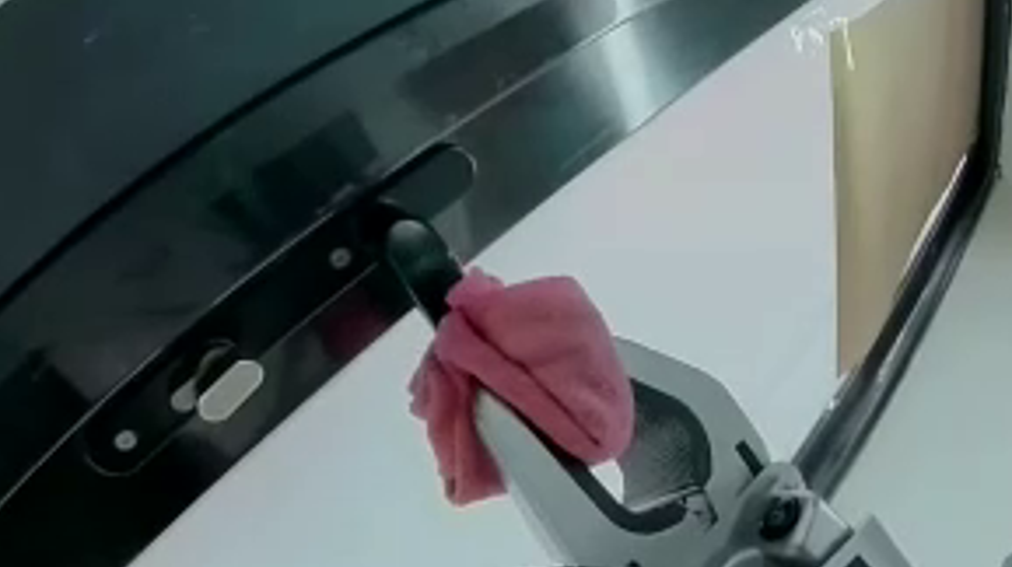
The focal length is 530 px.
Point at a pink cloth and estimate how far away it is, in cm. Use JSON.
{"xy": [537, 344], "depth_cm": 18.3}
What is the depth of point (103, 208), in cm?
12.6
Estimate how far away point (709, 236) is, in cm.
43.8
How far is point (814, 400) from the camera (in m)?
0.75
